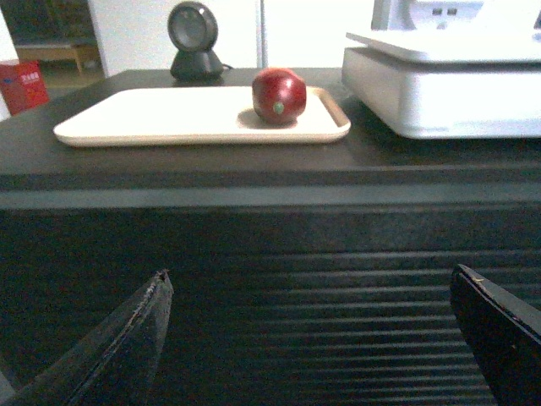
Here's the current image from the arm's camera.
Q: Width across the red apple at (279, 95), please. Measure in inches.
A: 2.3 inches
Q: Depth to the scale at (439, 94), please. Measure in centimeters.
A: 28.1 centimeters
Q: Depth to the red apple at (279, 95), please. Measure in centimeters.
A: 35.3 centimeters
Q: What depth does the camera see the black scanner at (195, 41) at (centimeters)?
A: 64.6 centimeters
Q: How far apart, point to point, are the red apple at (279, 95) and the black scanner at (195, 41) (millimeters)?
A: 390 millimeters
